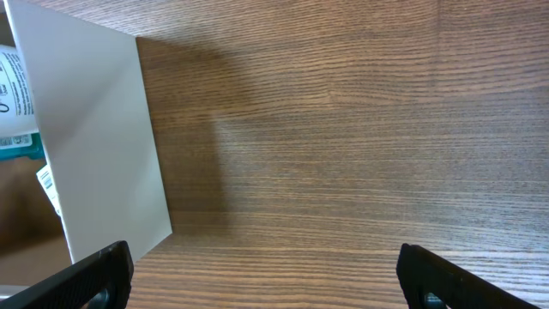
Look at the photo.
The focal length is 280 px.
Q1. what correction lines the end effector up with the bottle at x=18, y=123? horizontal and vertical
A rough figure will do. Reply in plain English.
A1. Depth aside, aligning with the bottle at x=18, y=123 needs a move of 6 inches to the left and 1 inch up.

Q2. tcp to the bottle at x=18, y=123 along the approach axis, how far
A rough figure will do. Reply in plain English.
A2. In the gripper's forward direction, the gap from the tips to the bottle at x=18, y=123 measures 3 inches.

